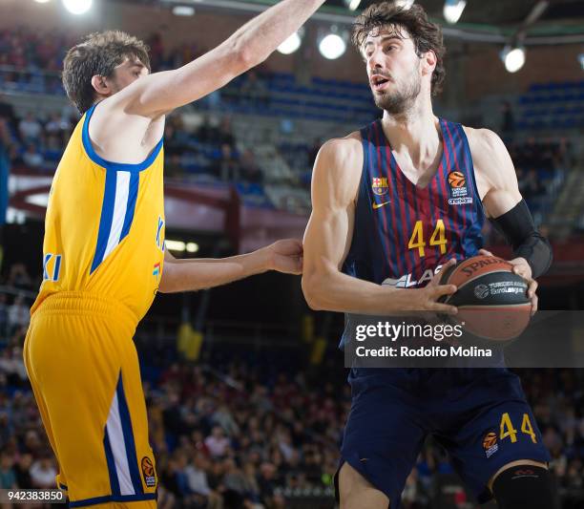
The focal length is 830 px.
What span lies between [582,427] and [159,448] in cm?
882

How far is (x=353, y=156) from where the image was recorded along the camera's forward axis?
4027 mm

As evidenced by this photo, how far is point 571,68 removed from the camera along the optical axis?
2527cm

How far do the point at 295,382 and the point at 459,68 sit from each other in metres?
11.7

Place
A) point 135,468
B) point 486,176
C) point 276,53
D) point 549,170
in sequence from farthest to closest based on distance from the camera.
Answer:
point 276,53 → point 549,170 → point 486,176 → point 135,468

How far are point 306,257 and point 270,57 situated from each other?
2161 cm

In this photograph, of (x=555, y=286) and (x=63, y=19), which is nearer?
(x=555, y=286)

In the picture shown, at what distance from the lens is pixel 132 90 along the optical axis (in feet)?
11.5

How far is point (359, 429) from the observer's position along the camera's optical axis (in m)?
3.74

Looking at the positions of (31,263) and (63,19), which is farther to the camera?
(63,19)

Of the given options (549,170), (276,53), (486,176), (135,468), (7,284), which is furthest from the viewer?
(276,53)

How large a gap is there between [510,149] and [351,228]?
17555mm

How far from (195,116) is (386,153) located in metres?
15.7

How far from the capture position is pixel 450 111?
82.1 ft

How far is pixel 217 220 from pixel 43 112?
14.7 ft

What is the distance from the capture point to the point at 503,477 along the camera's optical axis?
3514 millimetres

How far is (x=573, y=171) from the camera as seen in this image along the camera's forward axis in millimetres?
20312

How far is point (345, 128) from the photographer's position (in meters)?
22.8

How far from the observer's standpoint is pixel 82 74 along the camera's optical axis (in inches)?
154

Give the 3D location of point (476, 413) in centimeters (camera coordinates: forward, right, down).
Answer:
(371, 83, 71)

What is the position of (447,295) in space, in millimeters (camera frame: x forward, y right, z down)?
(3578, 668, 177)

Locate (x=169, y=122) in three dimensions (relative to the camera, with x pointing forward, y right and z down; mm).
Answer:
(18656, -2754, -2958)
